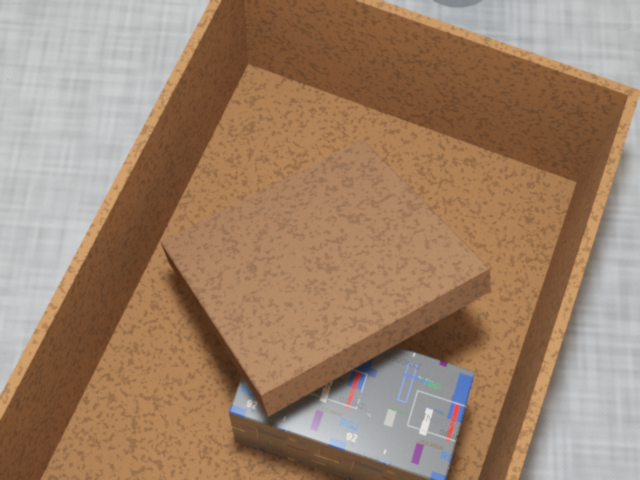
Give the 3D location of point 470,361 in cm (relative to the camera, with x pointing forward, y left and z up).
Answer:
(66.3, -9.7, -7.8)

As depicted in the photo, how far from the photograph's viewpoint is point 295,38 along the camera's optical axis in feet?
2.266

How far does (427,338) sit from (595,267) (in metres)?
0.127

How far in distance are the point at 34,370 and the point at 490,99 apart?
12.97 inches

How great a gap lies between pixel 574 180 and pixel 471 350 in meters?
0.146

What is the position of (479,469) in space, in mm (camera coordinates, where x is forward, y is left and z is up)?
(637, -98, -142)

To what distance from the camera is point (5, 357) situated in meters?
0.657

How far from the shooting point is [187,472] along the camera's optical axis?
0.630 metres

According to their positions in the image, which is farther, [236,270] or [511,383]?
[511,383]

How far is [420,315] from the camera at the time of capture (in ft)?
1.804

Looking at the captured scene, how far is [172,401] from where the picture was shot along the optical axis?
64.7cm

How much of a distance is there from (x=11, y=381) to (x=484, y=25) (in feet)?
1.428

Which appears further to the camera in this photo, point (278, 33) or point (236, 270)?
point (278, 33)

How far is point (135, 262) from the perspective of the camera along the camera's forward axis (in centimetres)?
65.2

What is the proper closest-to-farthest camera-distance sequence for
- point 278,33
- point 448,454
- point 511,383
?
point 448,454
point 511,383
point 278,33

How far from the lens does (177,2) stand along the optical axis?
766 mm

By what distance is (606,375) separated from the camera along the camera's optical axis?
0.666 meters

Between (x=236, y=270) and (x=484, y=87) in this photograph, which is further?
(x=484, y=87)

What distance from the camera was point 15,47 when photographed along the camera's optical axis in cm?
74.7

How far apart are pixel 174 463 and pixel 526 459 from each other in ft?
0.716

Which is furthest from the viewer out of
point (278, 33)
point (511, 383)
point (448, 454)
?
point (278, 33)

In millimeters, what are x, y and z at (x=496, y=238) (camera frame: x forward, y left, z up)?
(697, -119, 1)

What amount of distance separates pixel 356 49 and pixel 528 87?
115 millimetres
